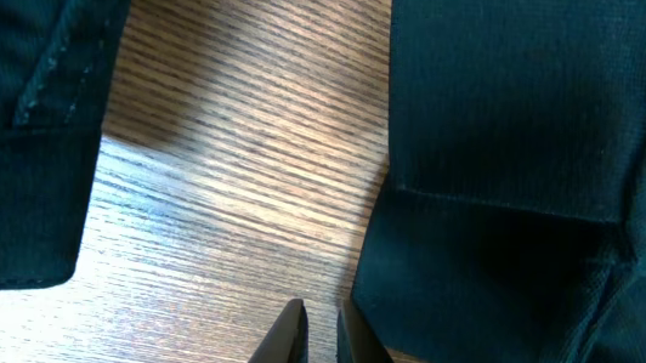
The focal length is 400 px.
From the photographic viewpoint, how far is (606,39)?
0.084 m

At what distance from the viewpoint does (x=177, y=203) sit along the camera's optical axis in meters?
0.116

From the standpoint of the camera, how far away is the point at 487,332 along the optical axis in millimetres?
110

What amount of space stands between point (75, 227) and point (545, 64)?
10.4 centimetres

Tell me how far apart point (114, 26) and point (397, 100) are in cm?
6.8

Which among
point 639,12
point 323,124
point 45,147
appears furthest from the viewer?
point 323,124

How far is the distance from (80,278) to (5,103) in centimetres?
8.5

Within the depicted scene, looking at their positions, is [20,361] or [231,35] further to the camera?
[20,361]

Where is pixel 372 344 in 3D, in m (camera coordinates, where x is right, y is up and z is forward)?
(0.009, -0.029, 0.070)

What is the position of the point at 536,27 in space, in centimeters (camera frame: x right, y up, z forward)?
(4.8, 3.5, 8.7)

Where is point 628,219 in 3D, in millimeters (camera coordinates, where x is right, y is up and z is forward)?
(71, -9, 90)

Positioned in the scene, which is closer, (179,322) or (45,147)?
(45,147)

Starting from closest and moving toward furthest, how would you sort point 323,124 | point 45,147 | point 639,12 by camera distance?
point 45,147
point 639,12
point 323,124

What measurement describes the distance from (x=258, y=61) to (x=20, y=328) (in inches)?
4.49

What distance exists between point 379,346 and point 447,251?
52 mm

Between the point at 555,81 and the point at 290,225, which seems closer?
the point at 555,81

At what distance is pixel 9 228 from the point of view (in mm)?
63

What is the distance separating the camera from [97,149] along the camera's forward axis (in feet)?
0.240

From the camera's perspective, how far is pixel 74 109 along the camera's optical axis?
62mm

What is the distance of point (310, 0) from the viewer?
3.90 inches

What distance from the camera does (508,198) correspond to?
3.91 inches

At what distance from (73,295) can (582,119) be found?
0.150 metres

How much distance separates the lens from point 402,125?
0.348 feet
